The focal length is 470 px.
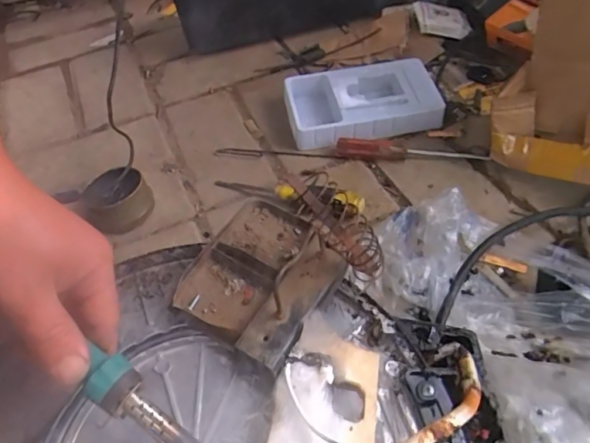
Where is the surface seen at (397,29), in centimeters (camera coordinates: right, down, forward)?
(13.8, -26.0, 64.2)

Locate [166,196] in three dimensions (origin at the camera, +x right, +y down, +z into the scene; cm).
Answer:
(-14.4, -2.8, 53.1)

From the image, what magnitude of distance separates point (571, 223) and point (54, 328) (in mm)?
437

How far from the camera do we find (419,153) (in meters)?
0.533

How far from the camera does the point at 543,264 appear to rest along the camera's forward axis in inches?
15.60

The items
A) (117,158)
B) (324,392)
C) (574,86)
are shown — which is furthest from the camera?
(117,158)

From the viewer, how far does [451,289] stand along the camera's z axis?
1.323 feet

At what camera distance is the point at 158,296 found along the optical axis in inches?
14.49

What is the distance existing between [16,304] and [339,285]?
0.211m

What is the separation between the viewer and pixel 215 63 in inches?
26.75

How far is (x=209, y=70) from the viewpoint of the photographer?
67.3 centimetres

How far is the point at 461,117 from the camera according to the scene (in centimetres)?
55.9

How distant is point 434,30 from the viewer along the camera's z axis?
64.6cm

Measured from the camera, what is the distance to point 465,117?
55.8 centimetres

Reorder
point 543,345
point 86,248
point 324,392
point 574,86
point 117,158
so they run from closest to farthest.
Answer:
point 86,248
point 324,392
point 543,345
point 574,86
point 117,158

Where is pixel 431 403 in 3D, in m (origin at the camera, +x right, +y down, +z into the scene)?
(0.085, 0.114, 0.297)

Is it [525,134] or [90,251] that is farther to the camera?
[525,134]

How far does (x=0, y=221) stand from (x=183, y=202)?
286 millimetres

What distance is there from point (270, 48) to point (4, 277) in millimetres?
543

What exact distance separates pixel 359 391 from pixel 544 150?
0.317 meters

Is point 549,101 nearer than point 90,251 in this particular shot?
No

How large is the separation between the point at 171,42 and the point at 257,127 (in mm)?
243

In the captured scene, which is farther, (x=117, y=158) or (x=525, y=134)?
(x=117, y=158)
